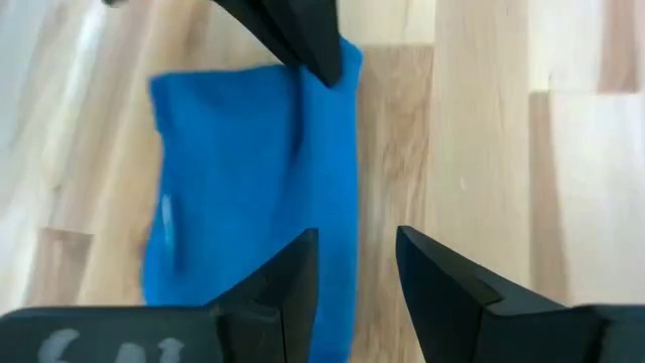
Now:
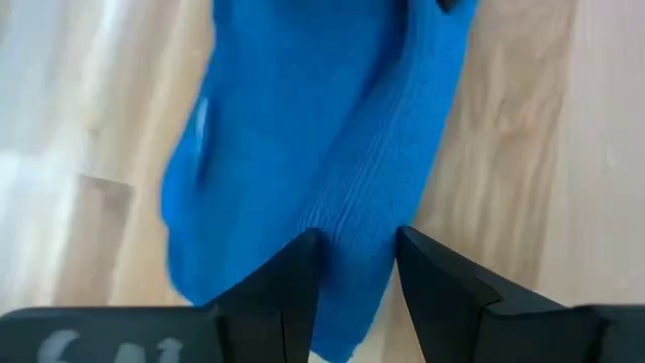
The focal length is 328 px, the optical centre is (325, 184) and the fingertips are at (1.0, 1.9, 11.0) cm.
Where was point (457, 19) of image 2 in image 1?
[343, 92]
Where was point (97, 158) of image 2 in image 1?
[58, 213]
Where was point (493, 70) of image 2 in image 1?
[378, 123]
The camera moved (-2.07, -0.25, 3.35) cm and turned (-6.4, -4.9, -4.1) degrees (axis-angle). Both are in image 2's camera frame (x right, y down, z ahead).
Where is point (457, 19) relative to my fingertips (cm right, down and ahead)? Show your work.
Same point in image 1: (343, 92)
Lens distortion: small
With the camera's turn undone = (343, 92) rotated by (6.4, 4.9, 4.1) degrees = (381, 53)
Disparity in x = 381 - 457 = -76 px
Pixels from centre = 381 - 325 = 56 px
Depth = (focal length · move right - pixels from centre · move ahead) / disparity = (328 · (-2.07) - 56 · 3.35) / (-76) = (-678.96 - 187.6) / (-76) = -866.56 / (-76) = 11.4 cm
Right of the camera = (x - centre x) · depth / focal length = (457 - 325) · 11.4 / 328 = 4.6 cm
Down from the camera = (y - centre y) · depth / focal length = (19 - 184) · 11.4 / 328 = -5.7 cm
Offset = (right, down, depth) - fingertips = (4.6, -5.7, 11.4) - (1.0, 1.9, 11.0) = (3.6, -7.6, 0.4) cm
Would the fingertips close on that exact spot? no
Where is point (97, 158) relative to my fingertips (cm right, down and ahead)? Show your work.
Same point in image 1: (58, 213)
Lens distortion: small
With the camera's turn undone = (58, 213) rotated by (6.4, 4.9, 4.1) degrees = (102, 159)
Disparity in x = 102 - 97 = 5 px, too small to triangulate
Depth by eye ≈ 17.1 cm
Right of the camera ≈ -12.1 cm
Down from the camera ≈ -1.4 cm
Offset = (right, down, depth) - fingertips = (-12.1, -1.4, 17.1) - (1.0, 1.9, 11.0) = (-13.1, -3.3, 6.1) cm
Would the fingertips close on that exact spot? no
